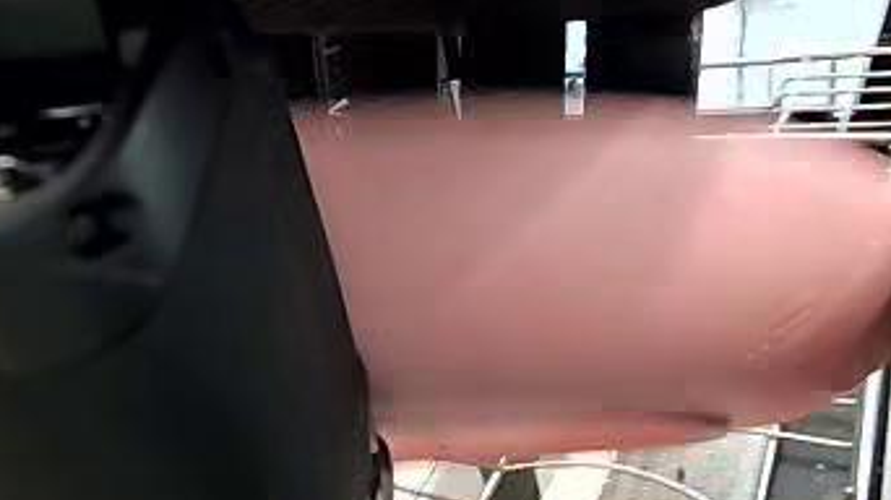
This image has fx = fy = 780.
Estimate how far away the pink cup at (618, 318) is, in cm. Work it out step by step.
Actual size ≈ 3.9 cm
Opposite edges: (612, 111), (622, 449)
Apparent size = √((622 - 612)² + (449 - 111)²) = 338 px
Distance from the camera = focal length × actual size / apparent size = 780 × 3.9 / 338 = 9.0 cm
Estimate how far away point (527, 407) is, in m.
0.085
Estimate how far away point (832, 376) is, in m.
0.088
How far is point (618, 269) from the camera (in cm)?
8.3
